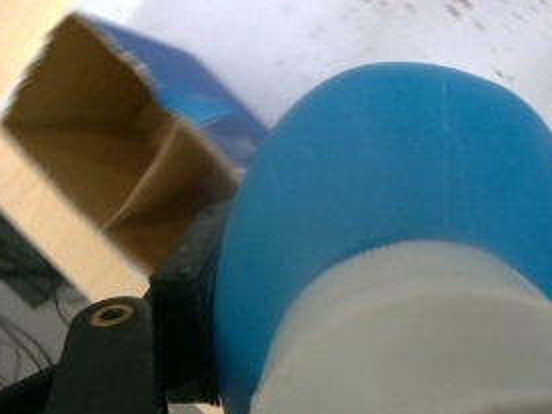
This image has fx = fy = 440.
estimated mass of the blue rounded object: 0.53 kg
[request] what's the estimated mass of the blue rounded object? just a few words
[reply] about 0.53 kg
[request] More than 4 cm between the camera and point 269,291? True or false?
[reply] true
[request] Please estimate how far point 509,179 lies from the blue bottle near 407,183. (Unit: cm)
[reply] 2 cm
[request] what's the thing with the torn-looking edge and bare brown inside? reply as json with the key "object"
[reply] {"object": "open cardboard box"}
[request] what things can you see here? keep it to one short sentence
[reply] a blue rounded object with a whitish cap-like part, an open cardboard box, a black gripper part and some dark cables.
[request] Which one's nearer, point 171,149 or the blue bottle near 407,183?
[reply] the blue bottle near 407,183
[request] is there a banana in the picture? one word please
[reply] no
